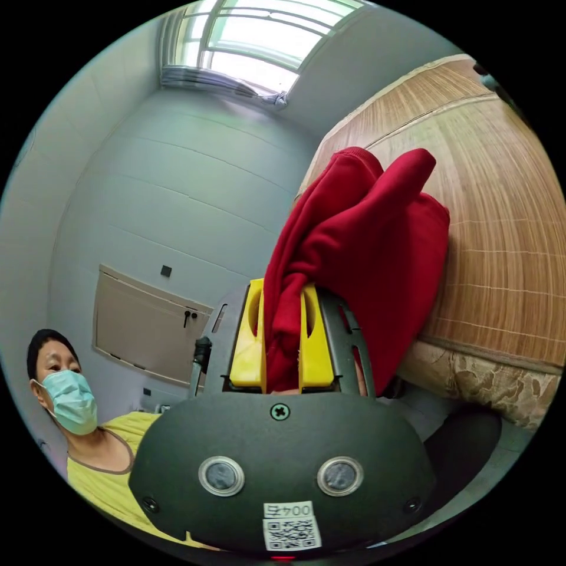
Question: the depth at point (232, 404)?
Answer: Roughly 1.8 in.

